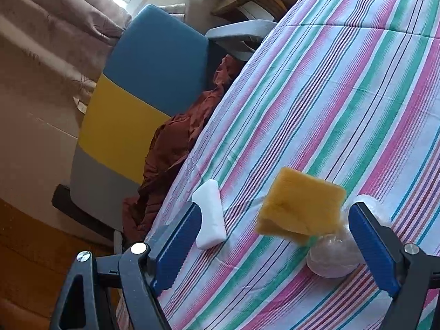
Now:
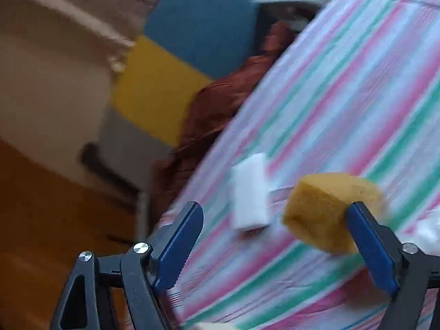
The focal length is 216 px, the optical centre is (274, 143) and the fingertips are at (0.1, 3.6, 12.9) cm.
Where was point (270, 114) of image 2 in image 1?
[220, 143]
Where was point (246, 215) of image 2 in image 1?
[207, 234]
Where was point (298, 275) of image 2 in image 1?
[256, 278]
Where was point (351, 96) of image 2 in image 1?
[284, 119]
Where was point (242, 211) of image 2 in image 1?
[203, 231]
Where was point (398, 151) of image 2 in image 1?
[322, 160]
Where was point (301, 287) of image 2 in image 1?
[259, 289]
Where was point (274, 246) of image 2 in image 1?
[233, 256]
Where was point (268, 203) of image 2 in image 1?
[222, 221]
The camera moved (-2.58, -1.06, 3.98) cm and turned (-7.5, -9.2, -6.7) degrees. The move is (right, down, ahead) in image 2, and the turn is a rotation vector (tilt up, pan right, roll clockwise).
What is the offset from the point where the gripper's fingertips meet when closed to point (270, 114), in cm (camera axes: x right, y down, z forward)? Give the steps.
Same point in image 1: (220, 143)
Lens distortion: too large to triangulate
Depth ~ 33.5 cm
Right of the camera = (x - centre x) * depth / focal length = (270 - 274) * 33.5 / 216 = -0.6 cm
Down from the camera = (y - centre y) * depth / focal length = (114 - 143) * 33.5 / 216 = -4.5 cm
From the fingertips = (right, down, depth) - fingertips = (-0.6, -4.5, 33.5) - (0.1, 3.6, 12.9) = (-0.7, -8.1, 20.6) cm
Would the fingertips close on that exact spot? no
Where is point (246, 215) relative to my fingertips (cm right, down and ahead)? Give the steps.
Same point in image 1: (207, 234)
Lens distortion: too large to triangulate
Depth ~ 25.6 cm
Right of the camera ~ -3.5 cm
Down from the camera ~ 8.9 cm
From the fingertips = (right, down, depth) - fingertips = (-3.5, 8.9, 25.6) - (0.1, 3.6, 12.9) = (-3.6, 5.3, 12.7) cm
Would the fingertips close on that exact spot? no
